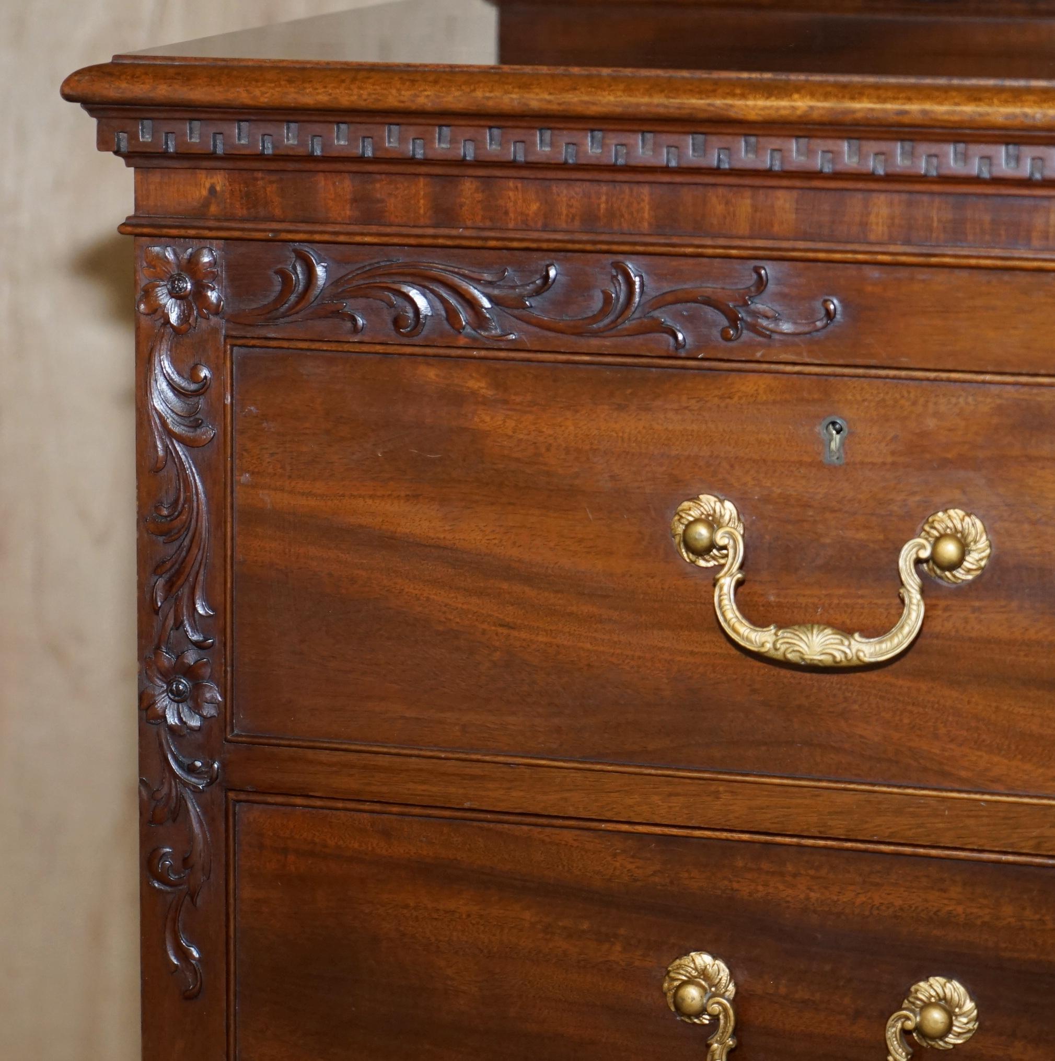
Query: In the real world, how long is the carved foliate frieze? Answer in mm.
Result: 250 mm
